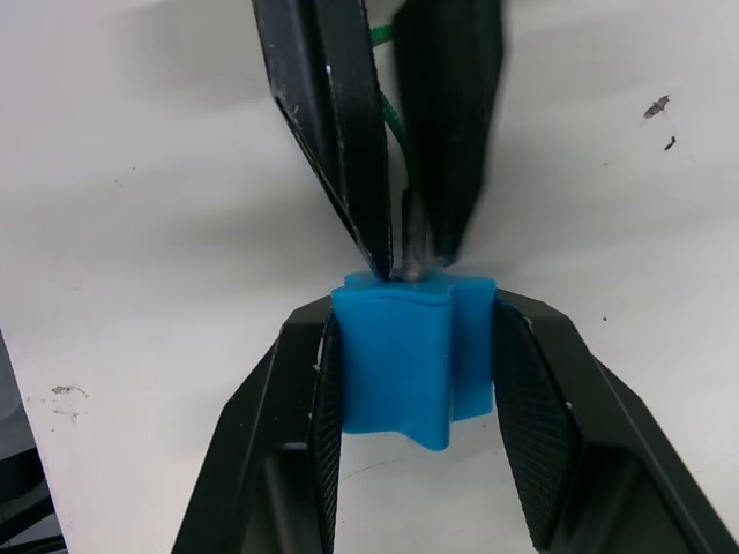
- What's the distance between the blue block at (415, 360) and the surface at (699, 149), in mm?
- 92 millimetres
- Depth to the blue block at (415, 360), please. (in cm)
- 8.0 centimetres
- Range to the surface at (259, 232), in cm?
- 10.6 centimetres
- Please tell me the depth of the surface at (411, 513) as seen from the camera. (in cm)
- 9.3 centimetres
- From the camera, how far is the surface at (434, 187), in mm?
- 85 millimetres
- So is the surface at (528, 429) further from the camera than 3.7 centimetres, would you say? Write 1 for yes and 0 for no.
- 1
